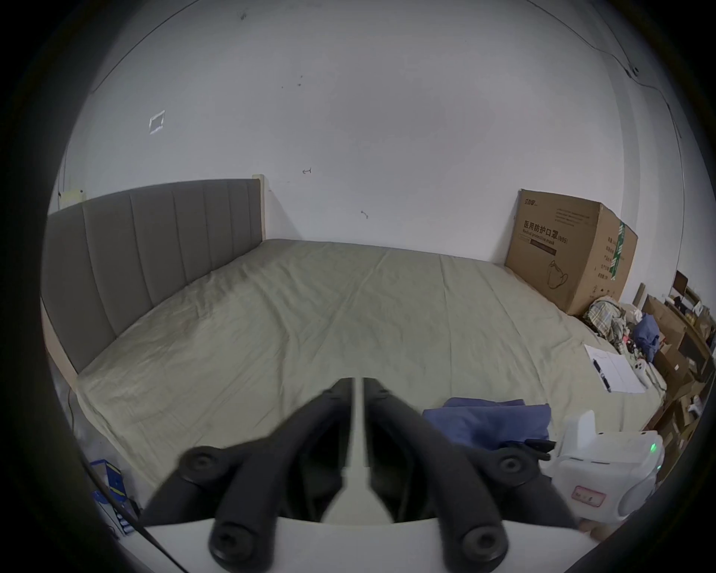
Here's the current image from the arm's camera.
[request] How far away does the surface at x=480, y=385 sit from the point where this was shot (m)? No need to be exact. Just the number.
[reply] 0.33
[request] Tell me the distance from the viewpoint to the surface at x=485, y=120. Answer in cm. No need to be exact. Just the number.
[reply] 79
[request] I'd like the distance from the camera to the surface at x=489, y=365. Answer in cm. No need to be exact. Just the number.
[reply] 38
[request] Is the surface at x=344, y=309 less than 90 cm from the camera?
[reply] Yep.
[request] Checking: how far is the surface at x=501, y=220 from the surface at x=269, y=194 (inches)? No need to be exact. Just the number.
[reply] 55
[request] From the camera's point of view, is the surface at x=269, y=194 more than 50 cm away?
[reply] Yep.
